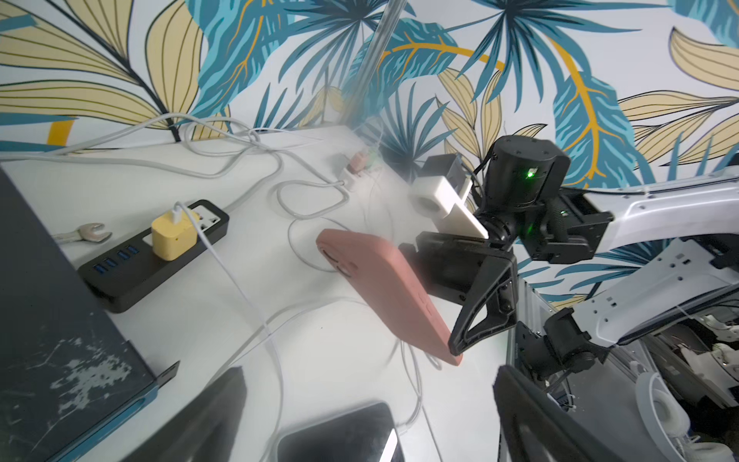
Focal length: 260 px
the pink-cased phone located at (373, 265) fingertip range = 0.07 m
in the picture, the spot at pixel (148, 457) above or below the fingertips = below
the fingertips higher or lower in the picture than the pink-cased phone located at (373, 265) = lower
